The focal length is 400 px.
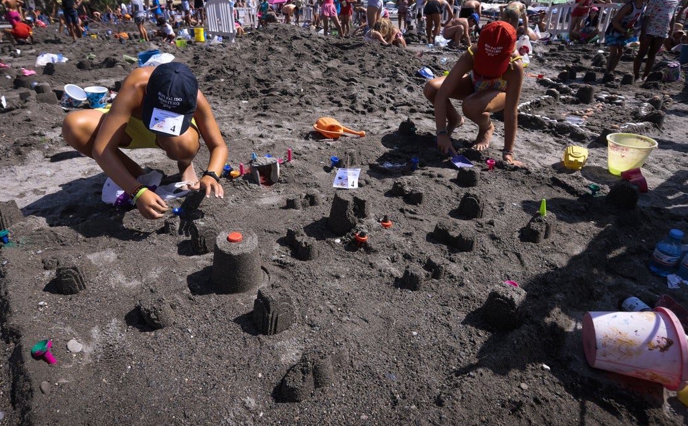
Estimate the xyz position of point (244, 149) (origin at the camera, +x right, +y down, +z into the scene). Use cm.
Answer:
(-118, -75, 466)

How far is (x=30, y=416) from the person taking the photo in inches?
69.2

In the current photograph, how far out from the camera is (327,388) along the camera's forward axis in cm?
202

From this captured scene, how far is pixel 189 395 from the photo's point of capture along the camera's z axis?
1942mm

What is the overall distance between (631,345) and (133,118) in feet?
11.8

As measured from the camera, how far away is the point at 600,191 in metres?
4.03

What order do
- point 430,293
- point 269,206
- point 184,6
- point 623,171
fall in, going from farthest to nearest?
point 184,6 > point 623,171 > point 269,206 > point 430,293

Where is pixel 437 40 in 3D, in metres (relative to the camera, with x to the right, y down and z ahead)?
(2.68, -4.98, 11.63)

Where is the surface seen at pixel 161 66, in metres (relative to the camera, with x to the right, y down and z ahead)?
(-1.33, -1.06, 2.82)

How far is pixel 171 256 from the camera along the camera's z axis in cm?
289

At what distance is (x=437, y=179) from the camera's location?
408cm

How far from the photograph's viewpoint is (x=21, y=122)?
17.0 feet

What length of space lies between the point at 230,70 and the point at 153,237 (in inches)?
219

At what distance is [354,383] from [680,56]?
40.1 ft

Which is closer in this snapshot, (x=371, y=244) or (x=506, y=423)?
(x=506, y=423)

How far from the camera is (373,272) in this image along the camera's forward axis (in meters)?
2.84

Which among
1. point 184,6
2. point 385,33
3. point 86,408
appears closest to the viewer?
point 86,408

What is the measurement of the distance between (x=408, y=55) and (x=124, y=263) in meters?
7.66

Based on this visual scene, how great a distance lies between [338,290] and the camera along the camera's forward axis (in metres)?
2.66

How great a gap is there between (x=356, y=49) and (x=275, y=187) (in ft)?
20.2

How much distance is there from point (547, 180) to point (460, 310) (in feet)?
7.60

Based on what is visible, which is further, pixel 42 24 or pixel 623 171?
pixel 42 24

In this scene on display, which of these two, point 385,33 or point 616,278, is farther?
point 385,33
